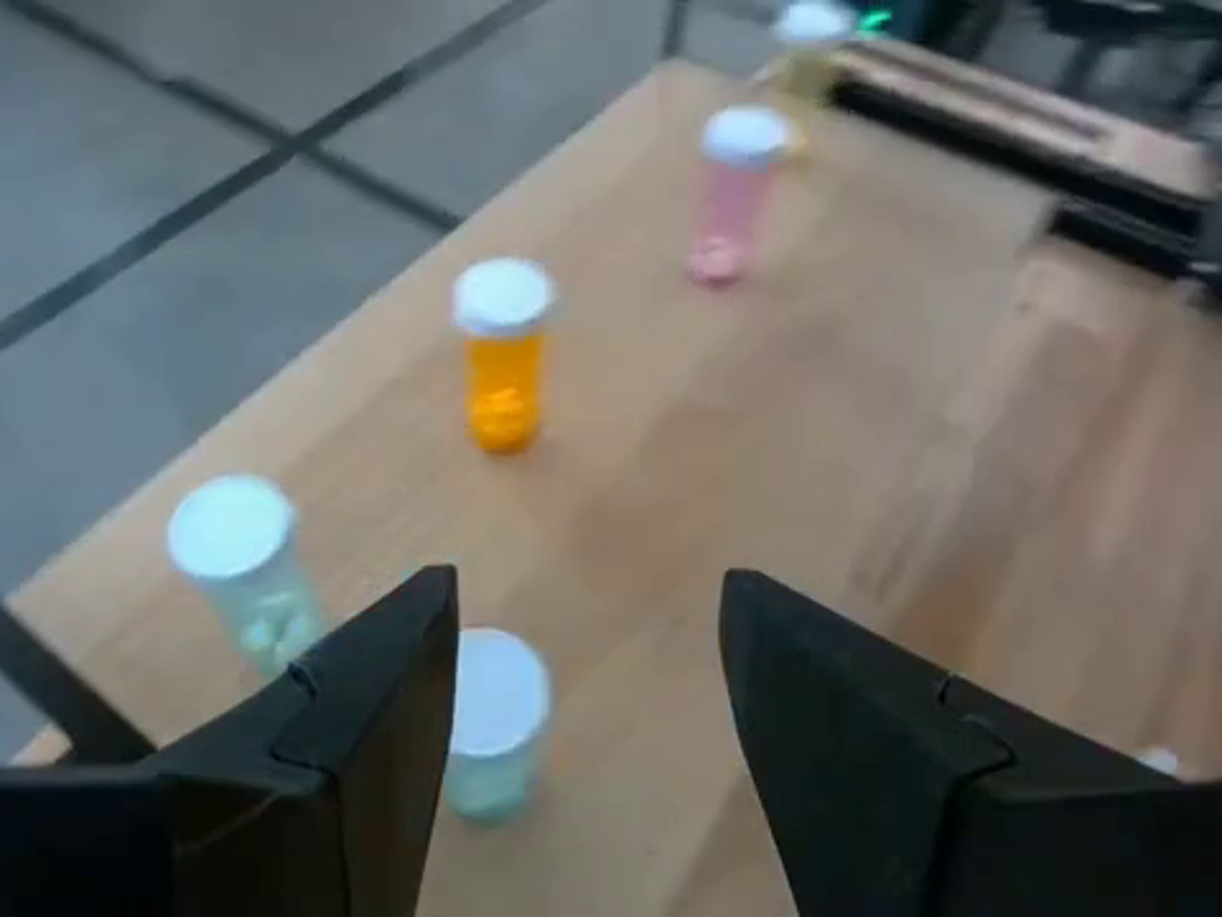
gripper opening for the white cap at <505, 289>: 2.7 cm
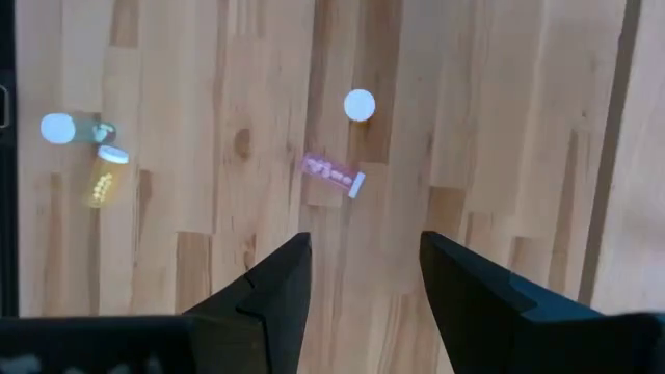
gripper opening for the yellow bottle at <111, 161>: 3.1 cm
